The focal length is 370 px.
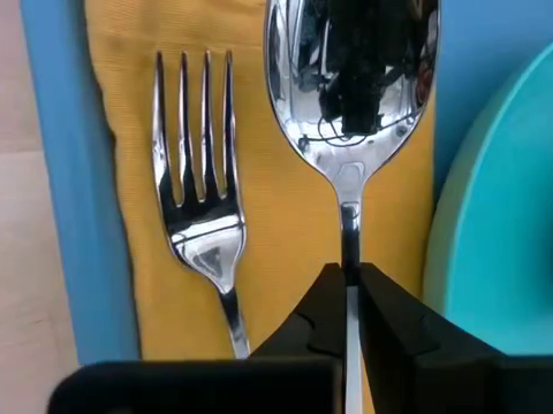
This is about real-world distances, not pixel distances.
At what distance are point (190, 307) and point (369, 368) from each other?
0.206 ft

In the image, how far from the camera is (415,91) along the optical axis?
88 mm

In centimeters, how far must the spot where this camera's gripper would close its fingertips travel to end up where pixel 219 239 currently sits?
4.1

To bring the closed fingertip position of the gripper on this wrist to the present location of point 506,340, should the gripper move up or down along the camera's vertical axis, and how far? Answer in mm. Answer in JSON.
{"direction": "down", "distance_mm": 50}

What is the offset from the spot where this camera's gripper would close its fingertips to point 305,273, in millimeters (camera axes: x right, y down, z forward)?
(-9, 4, 27)

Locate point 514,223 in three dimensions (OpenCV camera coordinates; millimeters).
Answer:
(118, 8, 173)

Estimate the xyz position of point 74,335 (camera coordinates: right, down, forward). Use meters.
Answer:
(-0.059, 0.038, 0.115)

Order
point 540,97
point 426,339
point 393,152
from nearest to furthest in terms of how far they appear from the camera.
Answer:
point 426,339 < point 393,152 < point 540,97

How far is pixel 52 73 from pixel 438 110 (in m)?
0.140

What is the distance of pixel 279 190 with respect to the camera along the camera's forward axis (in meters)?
0.130

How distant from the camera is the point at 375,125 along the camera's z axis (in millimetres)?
91

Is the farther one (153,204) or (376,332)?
(153,204)

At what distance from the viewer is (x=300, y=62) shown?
0.087m

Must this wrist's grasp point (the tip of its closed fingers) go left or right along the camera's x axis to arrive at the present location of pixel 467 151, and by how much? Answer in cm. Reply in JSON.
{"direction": "right", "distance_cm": 5.6}

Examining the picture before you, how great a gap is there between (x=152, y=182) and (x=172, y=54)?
38 mm

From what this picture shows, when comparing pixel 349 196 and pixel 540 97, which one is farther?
pixel 540 97

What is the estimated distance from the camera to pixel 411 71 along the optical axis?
0.284ft

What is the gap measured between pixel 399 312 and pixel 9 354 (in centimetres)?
11.0

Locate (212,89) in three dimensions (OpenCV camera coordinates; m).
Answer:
(-0.019, -0.036, 0.117)

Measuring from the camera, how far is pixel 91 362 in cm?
11.7

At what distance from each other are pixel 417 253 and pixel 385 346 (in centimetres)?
9.2

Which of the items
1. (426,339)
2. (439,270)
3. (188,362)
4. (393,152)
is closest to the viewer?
(188,362)

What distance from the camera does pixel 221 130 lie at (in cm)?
11.9

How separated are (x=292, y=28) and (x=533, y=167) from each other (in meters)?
0.156

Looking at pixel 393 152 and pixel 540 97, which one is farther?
pixel 540 97

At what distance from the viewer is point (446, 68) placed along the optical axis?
0.519ft

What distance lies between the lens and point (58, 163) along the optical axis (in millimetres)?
108
